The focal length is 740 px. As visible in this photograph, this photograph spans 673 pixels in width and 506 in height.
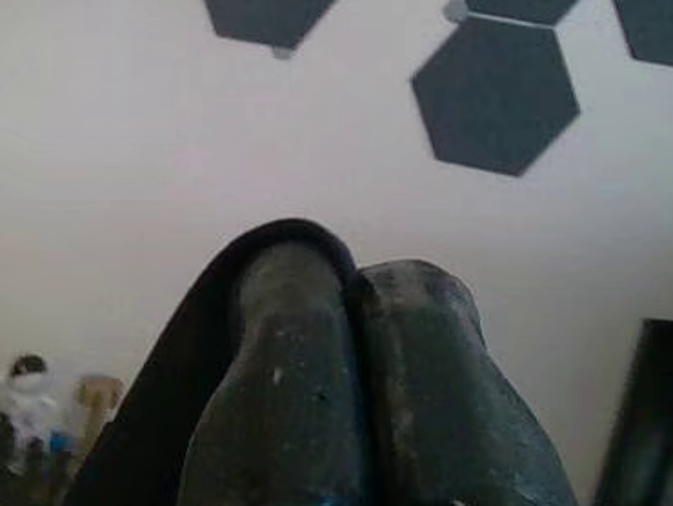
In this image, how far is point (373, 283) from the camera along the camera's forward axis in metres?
0.091

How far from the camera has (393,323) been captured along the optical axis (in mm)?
78

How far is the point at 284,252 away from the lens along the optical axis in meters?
0.098

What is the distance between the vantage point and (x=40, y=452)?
3.708ft

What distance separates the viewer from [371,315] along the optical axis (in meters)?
0.083

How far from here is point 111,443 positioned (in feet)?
0.319

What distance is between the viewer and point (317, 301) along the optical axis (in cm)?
8.3

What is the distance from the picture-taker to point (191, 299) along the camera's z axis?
0.105 metres

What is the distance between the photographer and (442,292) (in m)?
0.086
